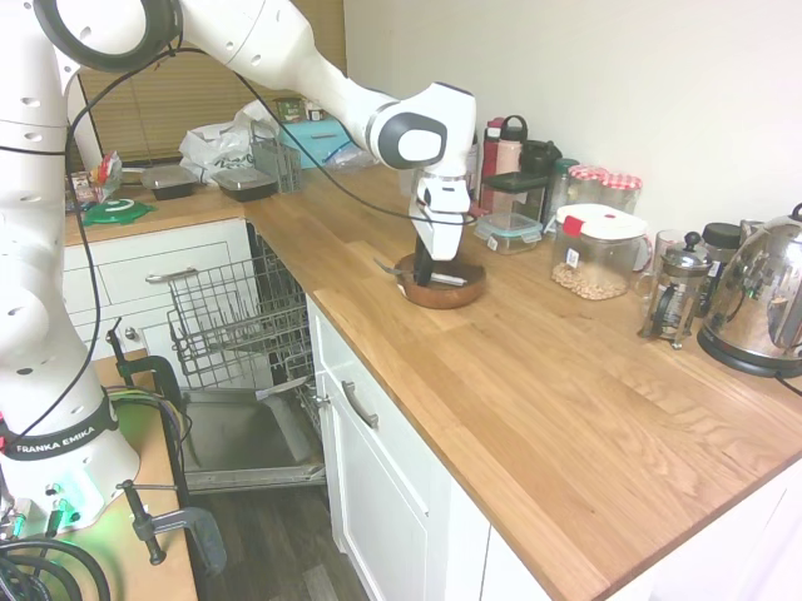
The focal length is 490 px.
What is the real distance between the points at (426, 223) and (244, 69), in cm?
36.4
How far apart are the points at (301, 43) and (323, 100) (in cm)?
15.7
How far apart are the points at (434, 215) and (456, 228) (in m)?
0.041
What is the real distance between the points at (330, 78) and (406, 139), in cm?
15.3
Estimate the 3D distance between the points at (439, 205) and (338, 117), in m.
0.216
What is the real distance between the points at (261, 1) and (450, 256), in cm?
42.9
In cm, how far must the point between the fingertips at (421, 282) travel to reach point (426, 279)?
3.3
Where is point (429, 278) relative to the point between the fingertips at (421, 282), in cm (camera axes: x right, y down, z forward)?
1.2, -0.6, -3.3
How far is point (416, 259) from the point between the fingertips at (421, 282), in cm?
4.4
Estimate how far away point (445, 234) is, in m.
0.769
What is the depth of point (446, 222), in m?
0.764
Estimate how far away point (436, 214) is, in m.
0.763
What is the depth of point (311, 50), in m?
0.616
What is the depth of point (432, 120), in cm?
71.1
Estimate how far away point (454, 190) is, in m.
0.775
